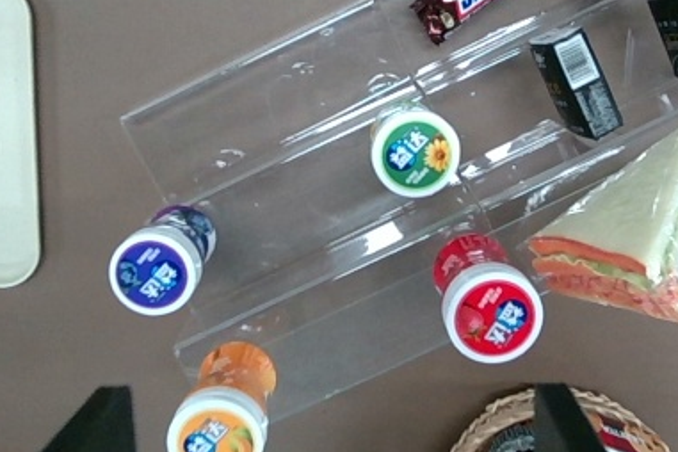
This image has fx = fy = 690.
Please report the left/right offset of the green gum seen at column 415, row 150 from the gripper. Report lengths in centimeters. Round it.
3 to the right
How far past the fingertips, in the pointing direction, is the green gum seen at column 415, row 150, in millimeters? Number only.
279
